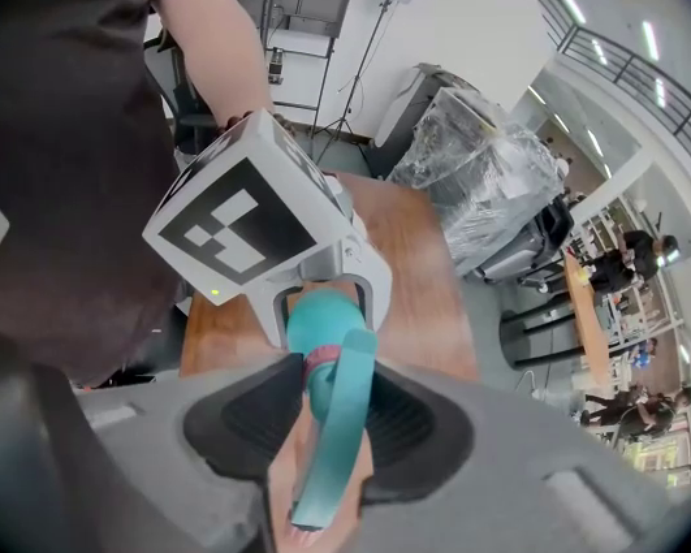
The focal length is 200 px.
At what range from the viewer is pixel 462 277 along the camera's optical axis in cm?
144.3

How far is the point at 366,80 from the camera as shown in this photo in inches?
42.85

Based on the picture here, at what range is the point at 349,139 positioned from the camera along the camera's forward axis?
157.8cm

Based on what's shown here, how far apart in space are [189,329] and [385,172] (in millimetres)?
1534

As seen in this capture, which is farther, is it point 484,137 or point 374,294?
point 484,137

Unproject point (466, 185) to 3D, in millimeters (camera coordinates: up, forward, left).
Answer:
(325, 620, -451)

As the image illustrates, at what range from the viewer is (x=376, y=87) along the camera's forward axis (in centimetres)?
115.2

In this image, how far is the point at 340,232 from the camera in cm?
8.8

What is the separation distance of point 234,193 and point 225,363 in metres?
0.311

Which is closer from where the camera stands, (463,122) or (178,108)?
(463,122)

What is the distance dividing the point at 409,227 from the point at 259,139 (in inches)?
19.13

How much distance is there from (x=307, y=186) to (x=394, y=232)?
0.426 meters

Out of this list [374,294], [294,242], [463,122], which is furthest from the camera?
[463,122]

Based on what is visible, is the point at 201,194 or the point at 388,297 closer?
the point at 201,194

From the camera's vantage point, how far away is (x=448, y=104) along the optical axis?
1.782ft

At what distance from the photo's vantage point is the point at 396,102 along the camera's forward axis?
1165mm

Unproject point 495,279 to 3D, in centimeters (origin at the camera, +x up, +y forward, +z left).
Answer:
(-4.3, 140.7, -121.7)

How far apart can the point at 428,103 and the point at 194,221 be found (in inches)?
57.86

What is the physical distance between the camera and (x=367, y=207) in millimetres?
472

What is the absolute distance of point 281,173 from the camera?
59 millimetres

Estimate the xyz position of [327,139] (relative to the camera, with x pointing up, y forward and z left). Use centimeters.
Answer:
(123.5, 153.2, 15.3)

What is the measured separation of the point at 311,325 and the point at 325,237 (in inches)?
3.59

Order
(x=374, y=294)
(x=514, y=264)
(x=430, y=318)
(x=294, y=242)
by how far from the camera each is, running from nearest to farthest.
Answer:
(x=294, y=242)
(x=374, y=294)
(x=430, y=318)
(x=514, y=264)
